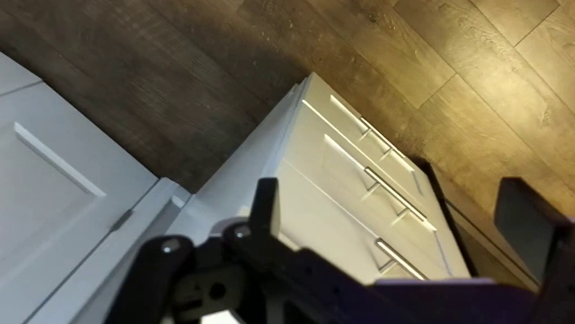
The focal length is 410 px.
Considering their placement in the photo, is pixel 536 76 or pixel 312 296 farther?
pixel 536 76

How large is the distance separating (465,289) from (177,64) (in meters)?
1.272

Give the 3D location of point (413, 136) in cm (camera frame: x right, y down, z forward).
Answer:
(39.6, -7.9, 125.0)

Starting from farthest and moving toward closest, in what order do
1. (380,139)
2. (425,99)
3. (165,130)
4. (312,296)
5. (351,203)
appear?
(165,130)
(425,99)
(380,139)
(351,203)
(312,296)

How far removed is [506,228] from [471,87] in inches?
45.05

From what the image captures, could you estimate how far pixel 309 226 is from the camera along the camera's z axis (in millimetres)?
484

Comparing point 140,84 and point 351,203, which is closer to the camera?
point 351,203

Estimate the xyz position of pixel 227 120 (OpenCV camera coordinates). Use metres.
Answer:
(-0.192, -0.133, 1.315)

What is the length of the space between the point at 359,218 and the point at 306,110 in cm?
28.6

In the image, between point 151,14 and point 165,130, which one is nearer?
point 151,14

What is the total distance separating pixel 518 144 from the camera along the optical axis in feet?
3.973

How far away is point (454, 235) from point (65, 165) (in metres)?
1.048

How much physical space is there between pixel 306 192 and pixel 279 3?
785 mm

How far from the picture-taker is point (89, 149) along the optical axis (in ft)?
4.192

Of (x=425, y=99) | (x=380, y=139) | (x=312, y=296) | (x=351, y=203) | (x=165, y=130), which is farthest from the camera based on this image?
(x=165, y=130)

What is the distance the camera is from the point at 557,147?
1.201 metres

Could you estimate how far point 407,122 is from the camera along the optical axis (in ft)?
4.052

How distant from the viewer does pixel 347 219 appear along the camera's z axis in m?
0.573

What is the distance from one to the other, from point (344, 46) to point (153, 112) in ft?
2.109

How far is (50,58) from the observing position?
130.5 centimetres

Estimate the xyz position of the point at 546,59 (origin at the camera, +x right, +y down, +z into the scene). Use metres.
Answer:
(0.739, -0.293, 1.108)

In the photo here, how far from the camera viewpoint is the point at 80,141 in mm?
1274

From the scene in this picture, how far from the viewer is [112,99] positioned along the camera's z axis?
1.335 m
